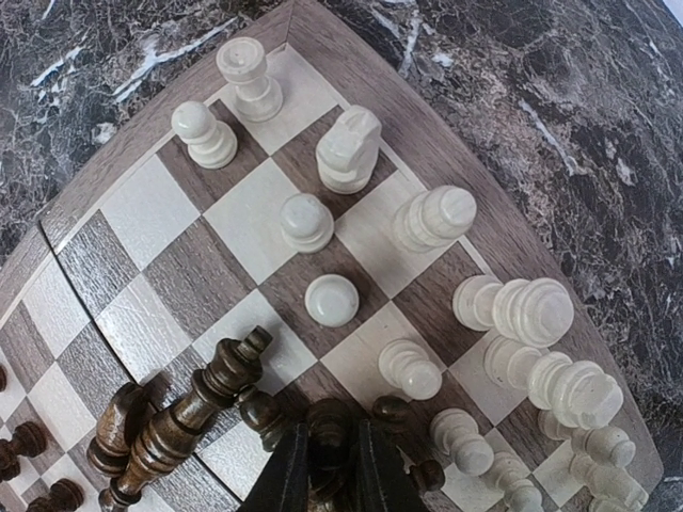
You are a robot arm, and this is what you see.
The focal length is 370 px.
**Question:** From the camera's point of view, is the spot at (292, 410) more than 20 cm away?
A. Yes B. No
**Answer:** B

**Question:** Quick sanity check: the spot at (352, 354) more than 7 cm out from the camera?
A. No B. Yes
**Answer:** B

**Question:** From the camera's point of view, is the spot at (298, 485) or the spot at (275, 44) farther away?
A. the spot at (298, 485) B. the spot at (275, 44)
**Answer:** B

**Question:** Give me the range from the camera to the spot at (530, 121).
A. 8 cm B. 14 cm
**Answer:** B

